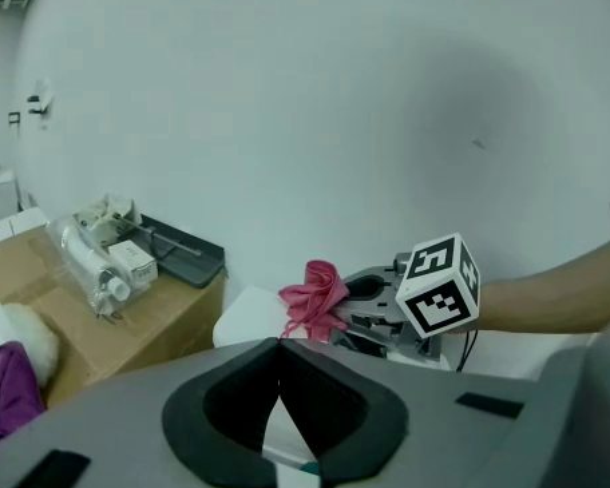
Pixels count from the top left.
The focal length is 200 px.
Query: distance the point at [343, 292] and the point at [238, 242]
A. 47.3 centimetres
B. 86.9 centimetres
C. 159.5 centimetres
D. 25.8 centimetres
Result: D.
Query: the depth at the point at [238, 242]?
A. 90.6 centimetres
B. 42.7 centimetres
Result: B.
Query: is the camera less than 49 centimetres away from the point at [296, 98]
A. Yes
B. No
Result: A.
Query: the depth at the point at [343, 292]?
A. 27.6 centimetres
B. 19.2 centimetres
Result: A.
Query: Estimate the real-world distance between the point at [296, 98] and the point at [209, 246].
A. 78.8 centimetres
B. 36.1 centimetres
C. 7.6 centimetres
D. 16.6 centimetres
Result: B.
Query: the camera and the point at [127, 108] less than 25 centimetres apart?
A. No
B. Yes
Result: A.
